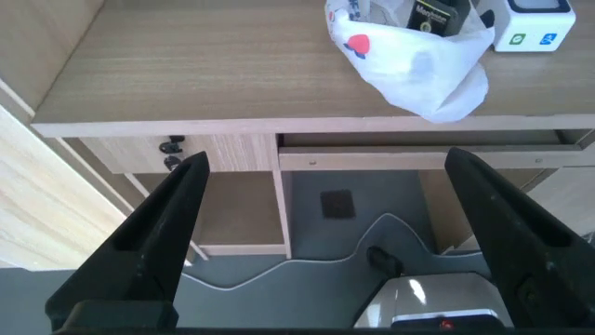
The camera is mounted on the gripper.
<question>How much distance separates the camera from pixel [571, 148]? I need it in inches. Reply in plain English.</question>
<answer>The depth is 20.0 inches.</answer>
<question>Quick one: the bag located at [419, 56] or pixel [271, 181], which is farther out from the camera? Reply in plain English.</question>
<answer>The farther one is pixel [271, 181].</answer>
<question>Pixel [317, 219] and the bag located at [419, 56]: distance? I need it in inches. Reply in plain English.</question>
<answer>Looks like 31.7 inches.</answer>
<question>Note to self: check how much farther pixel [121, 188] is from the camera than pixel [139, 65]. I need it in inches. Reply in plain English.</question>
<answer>5.6 inches behind.</answer>
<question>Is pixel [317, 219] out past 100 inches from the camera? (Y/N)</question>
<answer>N</answer>
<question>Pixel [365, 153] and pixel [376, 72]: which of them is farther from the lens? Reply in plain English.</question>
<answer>Pixel [365, 153], it's more distant.</answer>
